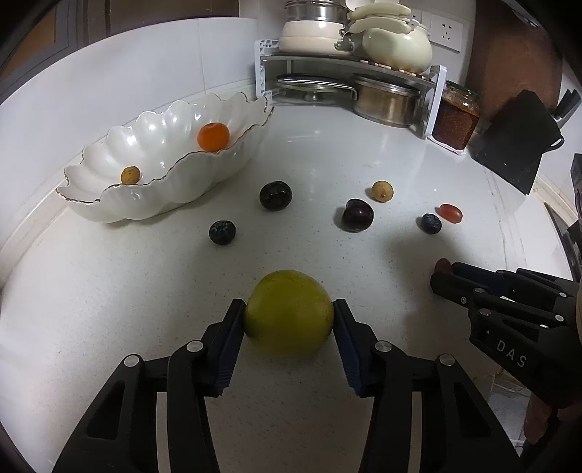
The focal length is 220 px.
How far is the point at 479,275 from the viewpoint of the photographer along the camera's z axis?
0.405ft

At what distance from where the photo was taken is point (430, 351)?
4.69 inches

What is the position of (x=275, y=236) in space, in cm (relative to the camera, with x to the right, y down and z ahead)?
(-1.1, -0.9, 18.4)

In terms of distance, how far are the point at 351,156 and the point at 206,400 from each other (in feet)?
1.020

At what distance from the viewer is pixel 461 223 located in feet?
0.661

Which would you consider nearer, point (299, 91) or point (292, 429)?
point (292, 429)

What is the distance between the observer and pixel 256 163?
26.2 centimetres

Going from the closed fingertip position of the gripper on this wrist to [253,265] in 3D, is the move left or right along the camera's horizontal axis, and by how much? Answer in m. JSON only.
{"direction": "left", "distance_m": 0.026}

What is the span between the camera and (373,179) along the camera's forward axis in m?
0.244

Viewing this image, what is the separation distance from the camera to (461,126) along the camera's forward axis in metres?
0.299

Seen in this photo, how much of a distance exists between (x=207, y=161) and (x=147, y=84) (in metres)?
0.324

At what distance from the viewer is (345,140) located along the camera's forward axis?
0.317m

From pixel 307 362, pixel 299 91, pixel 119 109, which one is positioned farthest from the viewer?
pixel 299 91

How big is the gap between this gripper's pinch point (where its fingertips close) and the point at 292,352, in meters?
0.037

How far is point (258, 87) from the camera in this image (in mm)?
423

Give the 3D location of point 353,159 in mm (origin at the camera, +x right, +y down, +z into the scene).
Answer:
(86, -118, 276)

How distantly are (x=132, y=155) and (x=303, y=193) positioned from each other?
11.05 inches

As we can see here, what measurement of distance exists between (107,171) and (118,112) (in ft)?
0.425

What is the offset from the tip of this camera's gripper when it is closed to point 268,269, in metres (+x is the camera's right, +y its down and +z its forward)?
(-0.015, -0.018, 0.033)

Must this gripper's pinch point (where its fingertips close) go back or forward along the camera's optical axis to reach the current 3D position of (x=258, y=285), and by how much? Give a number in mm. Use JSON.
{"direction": "back", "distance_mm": 21}

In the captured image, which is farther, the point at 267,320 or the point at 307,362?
the point at 307,362

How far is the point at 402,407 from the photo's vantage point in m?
0.044

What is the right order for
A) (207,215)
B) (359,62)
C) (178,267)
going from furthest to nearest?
(359,62)
(207,215)
(178,267)

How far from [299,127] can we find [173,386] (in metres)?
0.391

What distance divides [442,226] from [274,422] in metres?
0.231

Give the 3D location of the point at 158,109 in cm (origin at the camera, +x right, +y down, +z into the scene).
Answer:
(-25.2, -26.6, 31.8)

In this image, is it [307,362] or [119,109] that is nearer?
[307,362]
